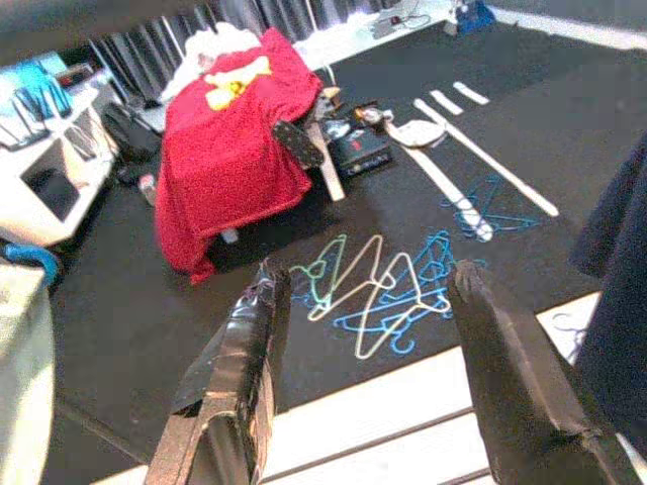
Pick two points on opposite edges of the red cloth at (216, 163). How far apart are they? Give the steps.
True size ≈ 68.5 cm
Opposite edges: (155, 214), (318, 79)
Size in the image = √((318 - 155)² + (214 - 79)²) = 212 px
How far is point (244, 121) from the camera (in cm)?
121.9
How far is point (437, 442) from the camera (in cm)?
81.7
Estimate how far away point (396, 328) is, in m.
1.028
